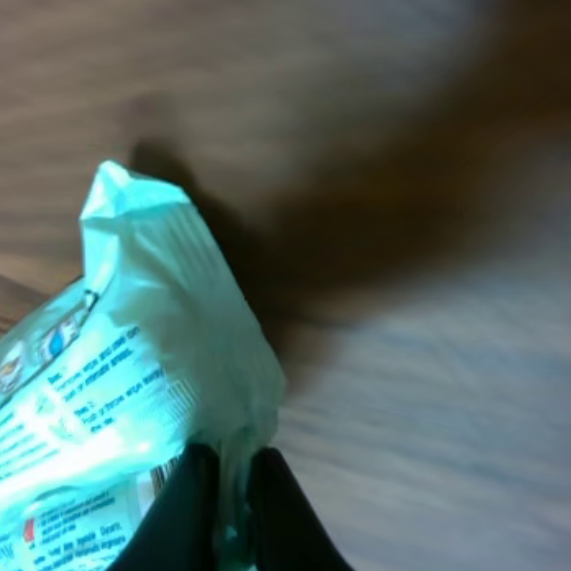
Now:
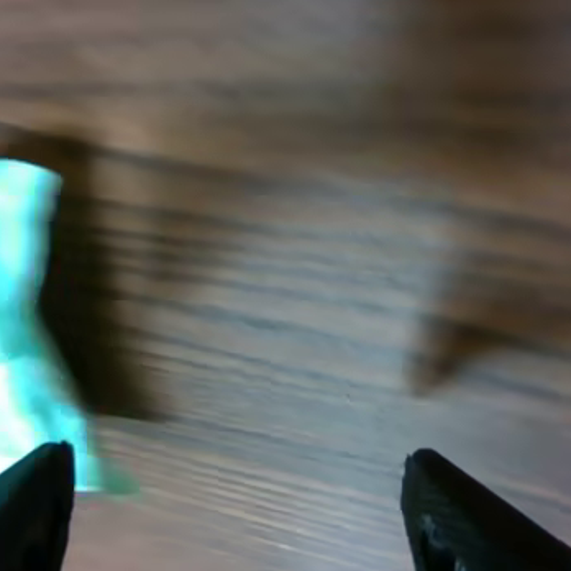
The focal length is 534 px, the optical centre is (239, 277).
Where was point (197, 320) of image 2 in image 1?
[408, 461]
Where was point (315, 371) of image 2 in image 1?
[532, 513]
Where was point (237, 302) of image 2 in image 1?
[453, 449]
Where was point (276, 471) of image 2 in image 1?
out of view
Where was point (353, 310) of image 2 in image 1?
out of view
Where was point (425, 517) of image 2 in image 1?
on the gripper
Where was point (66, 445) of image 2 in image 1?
on the gripper
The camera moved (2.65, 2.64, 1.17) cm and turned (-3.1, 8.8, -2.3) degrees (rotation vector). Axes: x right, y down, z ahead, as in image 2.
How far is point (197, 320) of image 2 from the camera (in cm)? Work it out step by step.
In image 1: (408, 461)
Lens distortion: small
Corrected for the turn = (408, 461) rotated by (3.1, -8.8, 2.3) degrees = (313, 428)
Shift in x = 313 − 197 = 116 px
Pixels from centre = 313 − 239 = 74 px
Depth = (focal length × move right − pixels from centre × move ahead) ÷ shift = (534 × 2.65 − 74 × 1.17) ÷ 116 = (1415.1 − 86.58) ÷ 116 = 1328.52 ÷ 116 = 11.5 cm
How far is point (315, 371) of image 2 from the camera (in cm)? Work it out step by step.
In image 1: (532, 513)
Lens distortion: small
Corrected for the turn = (532, 513) rotated by (3.1, -8.8, 2.3) degrees = (420, 474)
Shift in x = 420 − 315 = 105 px
Pixels from centre = 420 − 239 = 181 px
Depth = (focal length × move right − pixels from centre × move ahead) ÷ shift = (534 × 2.65 − 181 × 1.17) ÷ 105 = (1415.1 − 211.77) ÷ 105 = 1203.33 ÷ 105 = 11.5 cm
